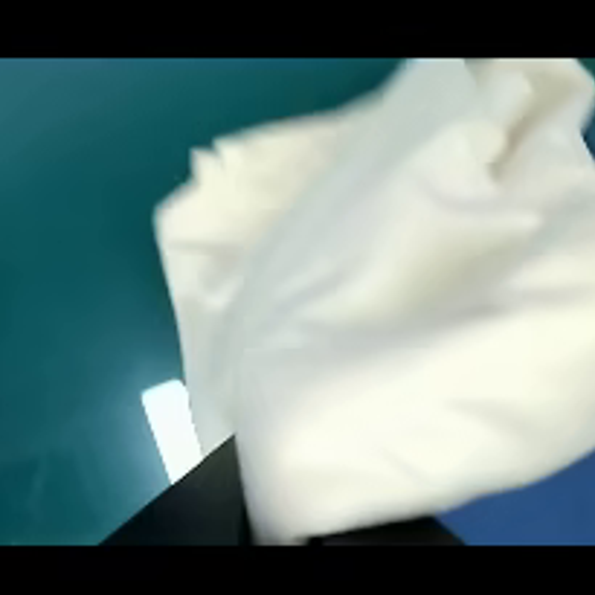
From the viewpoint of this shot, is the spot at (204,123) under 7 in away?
no
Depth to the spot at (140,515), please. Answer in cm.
about 10.9 cm
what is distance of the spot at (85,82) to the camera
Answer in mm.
about 424 mm
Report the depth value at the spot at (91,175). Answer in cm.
about 41.6 cm
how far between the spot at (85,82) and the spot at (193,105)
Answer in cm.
about 7.5 cm
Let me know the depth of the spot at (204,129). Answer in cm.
about 40.6 cm
